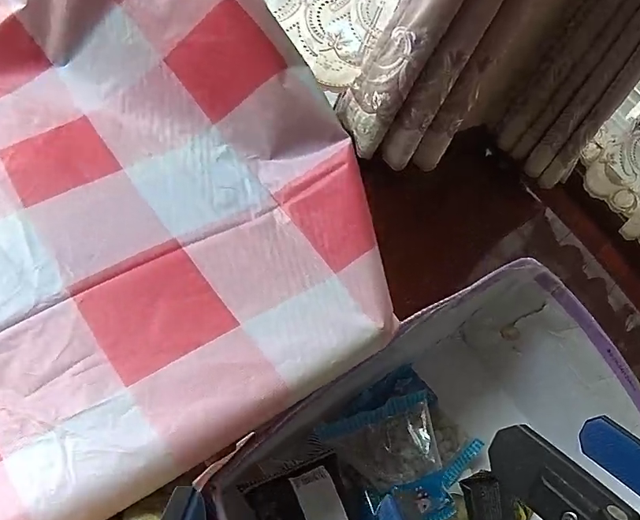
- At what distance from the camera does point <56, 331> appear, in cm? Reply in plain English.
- The distance between the lens and point <56, 331> is 17.6 cm.
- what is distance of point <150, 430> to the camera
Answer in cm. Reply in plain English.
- Point <150, 430> appears at a camera distance of 16.3 cm.
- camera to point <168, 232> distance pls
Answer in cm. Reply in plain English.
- From the viewpoint of this photo, point <168, 232> is 22.4 cm away.
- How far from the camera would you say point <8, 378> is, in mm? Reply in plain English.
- The camera is separated from point <8, 378> by 157 mm.
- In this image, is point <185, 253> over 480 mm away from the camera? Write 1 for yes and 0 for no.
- 0
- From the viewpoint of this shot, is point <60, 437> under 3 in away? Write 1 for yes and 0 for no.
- 0
